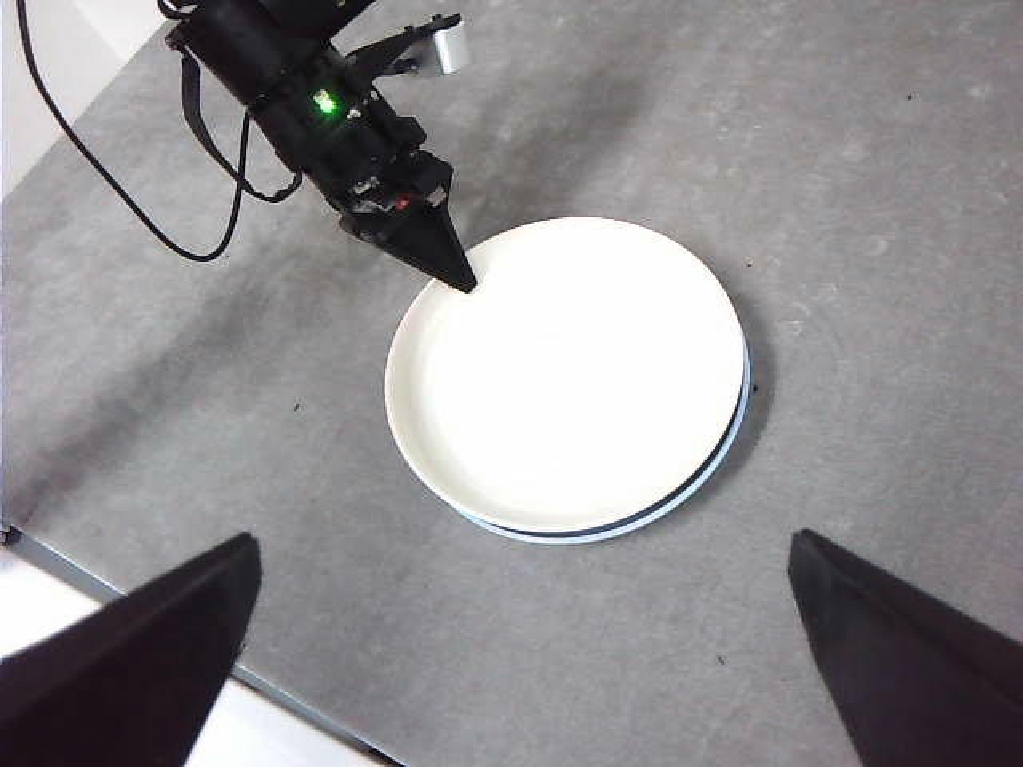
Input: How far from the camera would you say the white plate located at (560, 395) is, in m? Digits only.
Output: 0.43
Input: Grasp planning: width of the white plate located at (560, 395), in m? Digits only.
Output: 0.20
